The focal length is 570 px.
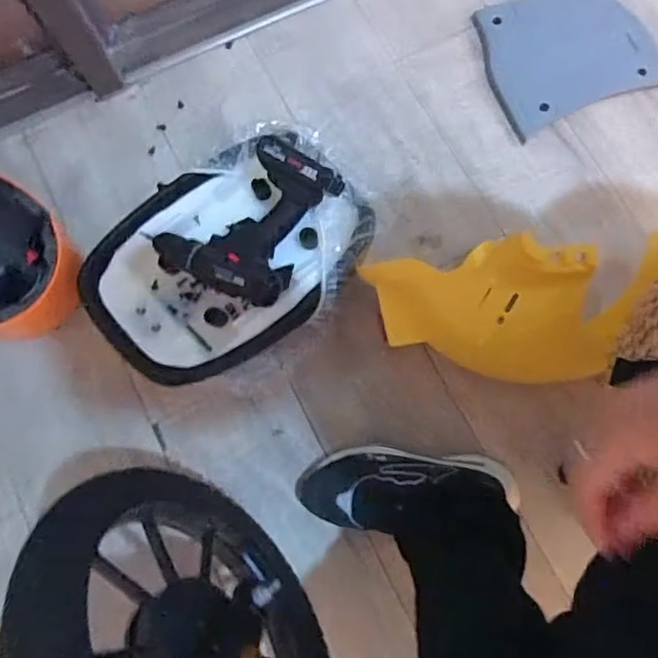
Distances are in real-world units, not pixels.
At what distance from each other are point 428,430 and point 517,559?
225mm

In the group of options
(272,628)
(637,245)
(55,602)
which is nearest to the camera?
(55,602)

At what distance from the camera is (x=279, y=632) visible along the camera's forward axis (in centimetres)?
68.2

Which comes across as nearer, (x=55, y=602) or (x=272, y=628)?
(x=55, y=602)

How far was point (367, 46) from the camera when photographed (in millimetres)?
959

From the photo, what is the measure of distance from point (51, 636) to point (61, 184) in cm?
67.3

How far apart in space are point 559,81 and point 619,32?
0.157 m

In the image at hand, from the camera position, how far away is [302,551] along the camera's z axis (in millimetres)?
794

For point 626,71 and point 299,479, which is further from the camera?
point 626,71

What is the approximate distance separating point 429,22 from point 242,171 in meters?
0.471

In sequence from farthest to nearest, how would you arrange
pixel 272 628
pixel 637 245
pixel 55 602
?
pixel 637 245 > pixel 272 628 > pixel 55 602

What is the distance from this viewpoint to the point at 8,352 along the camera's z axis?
0.886 metres

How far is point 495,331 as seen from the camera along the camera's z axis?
71.6 cm

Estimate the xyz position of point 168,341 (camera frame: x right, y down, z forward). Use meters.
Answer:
(-0.201, 0.014, 0.755)

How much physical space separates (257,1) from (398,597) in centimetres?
95.8

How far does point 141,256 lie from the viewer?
0.791 metres

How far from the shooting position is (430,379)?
0.820 metres

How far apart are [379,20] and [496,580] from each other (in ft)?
2.916

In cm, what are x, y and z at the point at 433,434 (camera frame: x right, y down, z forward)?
(15.0, 14.6, 79.2)

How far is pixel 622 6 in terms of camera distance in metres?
0.948

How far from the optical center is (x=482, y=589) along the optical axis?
0.587 meters

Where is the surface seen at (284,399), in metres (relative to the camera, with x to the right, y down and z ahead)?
(-0.060, 0.101, 0.843)

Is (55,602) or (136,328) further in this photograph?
(136,328)
